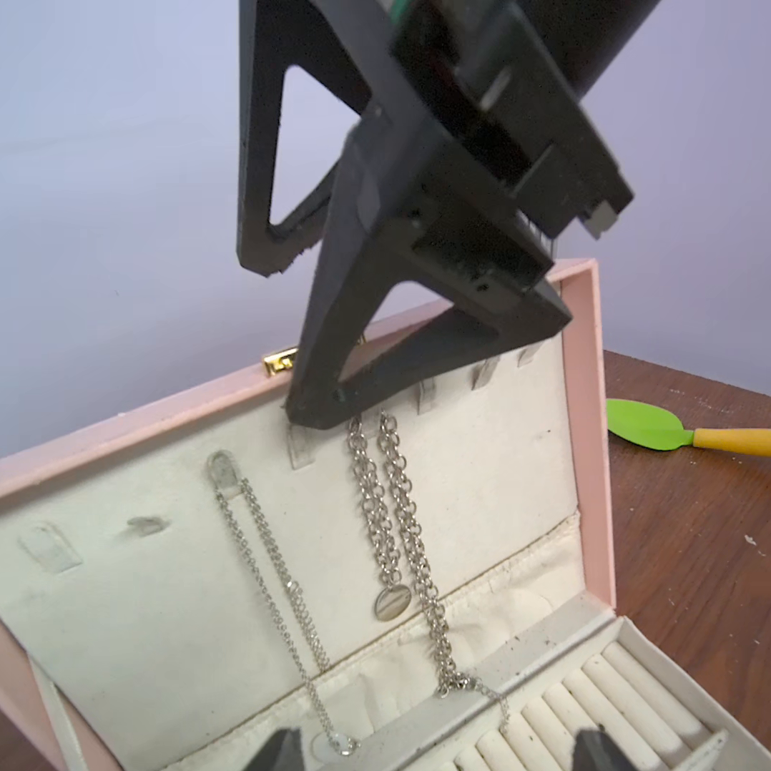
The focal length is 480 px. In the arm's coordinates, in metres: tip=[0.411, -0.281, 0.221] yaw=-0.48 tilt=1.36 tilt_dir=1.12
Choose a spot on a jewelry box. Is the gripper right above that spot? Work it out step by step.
Jewelry box: at (588, 445)
Spot straight below the gripper: below the picture
Error right in the picture: about 0.075 m
Error up in the picture: about 0.156 m
Picture right, in the arm's axes = (cos(yaw), sin(yaw)) = (cos(-0.48), sin(-0.48)) = (0.887, -0.462)
Picture up, in the arm's axes = (-sin(yaw), cos(yaw)) = (0.462, 0.887)
Move = error right * picture right + error up * picture up = 0.075 * (0.887, -0.462) + 0.156 * (0.462, 0.887) = (0.139, 0.104) m
New position = tip + move = (0.411, -0.281) + (0.139, 0.104) = (0.550, -0.177) m
Length of the move = sqrt(0.139^2 + 0.104^2) = 0.174 m
Lined up (within 0.02 m)? 0.174 >= 0.02, so no
